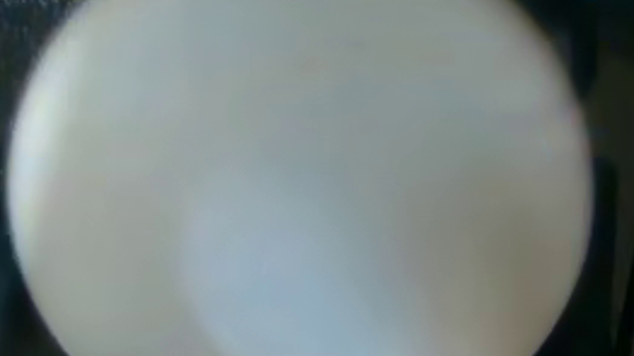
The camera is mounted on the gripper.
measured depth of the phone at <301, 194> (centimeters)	8
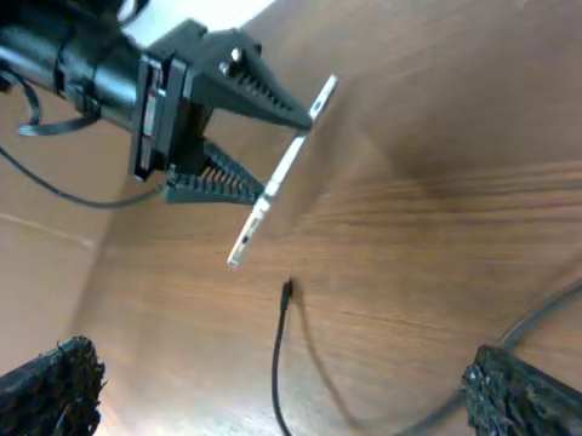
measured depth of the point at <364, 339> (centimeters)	28
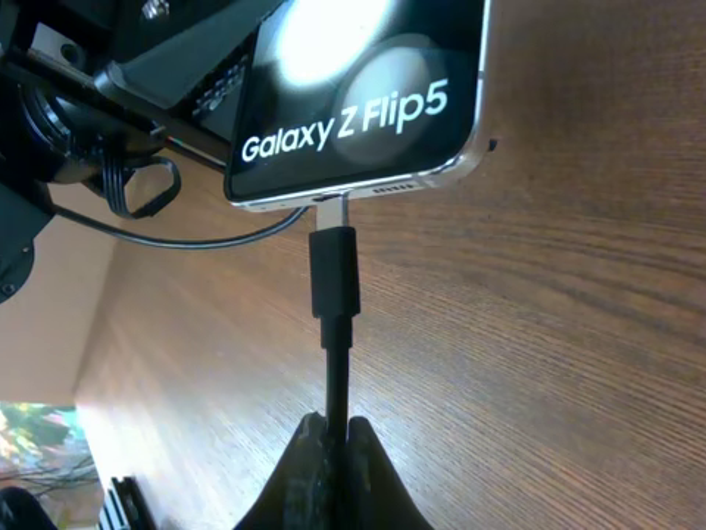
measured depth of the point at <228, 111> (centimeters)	15
